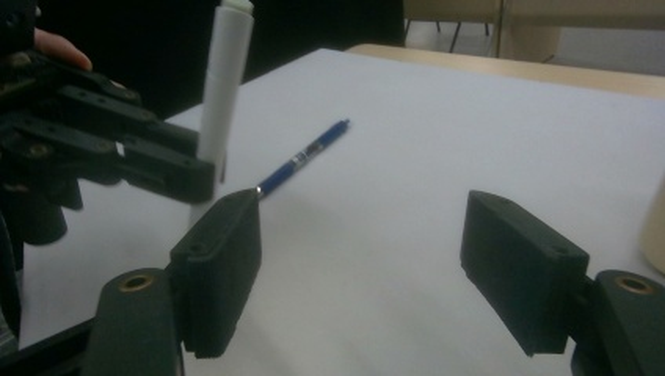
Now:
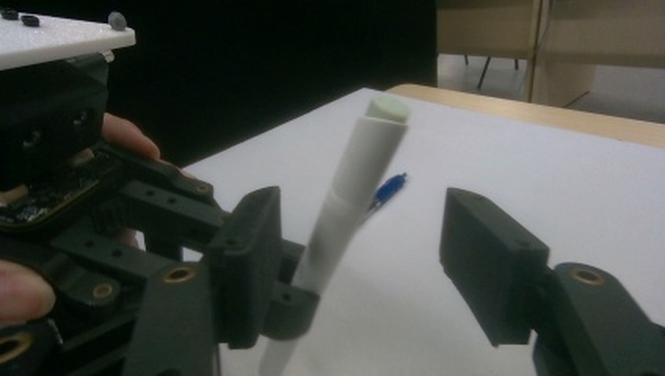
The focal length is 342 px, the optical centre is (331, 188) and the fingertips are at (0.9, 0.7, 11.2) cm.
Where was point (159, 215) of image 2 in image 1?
[90, 112]
